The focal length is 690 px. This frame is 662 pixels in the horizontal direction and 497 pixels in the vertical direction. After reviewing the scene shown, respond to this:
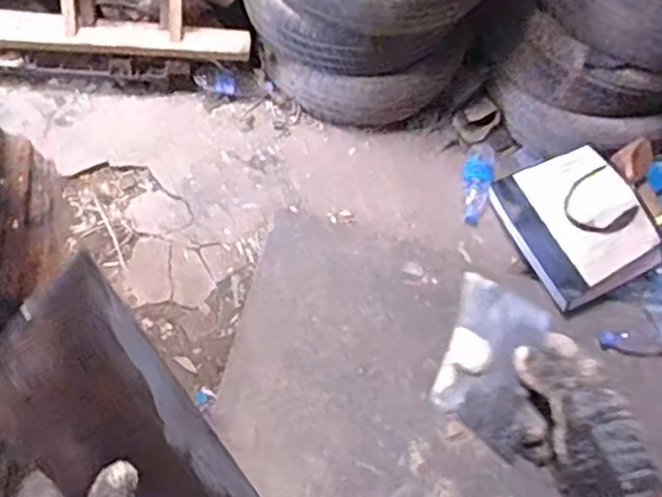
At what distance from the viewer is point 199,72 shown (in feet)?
5.819

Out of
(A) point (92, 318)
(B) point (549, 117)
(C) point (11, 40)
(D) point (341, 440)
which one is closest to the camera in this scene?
(A) point (92, 318)

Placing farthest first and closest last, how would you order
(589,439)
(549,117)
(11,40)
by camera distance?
(549,117)
(11,40)
(589,439)

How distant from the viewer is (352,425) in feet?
4.736

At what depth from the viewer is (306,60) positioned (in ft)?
5.536

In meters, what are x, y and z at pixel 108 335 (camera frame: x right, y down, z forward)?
(-0.111, 0.043, 0.328)

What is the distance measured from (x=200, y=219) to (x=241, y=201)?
113 mm

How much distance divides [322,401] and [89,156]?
844 millimetres

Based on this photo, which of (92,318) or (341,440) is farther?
(341,440)

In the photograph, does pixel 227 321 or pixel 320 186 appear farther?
pixel 320 186

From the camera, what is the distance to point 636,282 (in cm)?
156.6

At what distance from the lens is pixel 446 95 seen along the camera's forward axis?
5.917 feet

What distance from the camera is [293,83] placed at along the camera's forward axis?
1.772 meters

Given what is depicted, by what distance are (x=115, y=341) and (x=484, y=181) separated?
1.550 meters

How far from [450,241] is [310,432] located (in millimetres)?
584

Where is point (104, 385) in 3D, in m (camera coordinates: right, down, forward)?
(-0.114, 0.069, 0.329)

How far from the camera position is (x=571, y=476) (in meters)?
0.475

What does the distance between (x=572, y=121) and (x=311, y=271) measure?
722mm

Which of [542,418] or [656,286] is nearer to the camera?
[542,418]

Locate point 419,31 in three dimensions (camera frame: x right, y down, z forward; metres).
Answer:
(0.199, -0.515, 1.700)

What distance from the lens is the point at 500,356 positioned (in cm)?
52.4

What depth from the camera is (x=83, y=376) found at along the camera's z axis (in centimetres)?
31.5

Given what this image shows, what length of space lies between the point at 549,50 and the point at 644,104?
9.53 inches
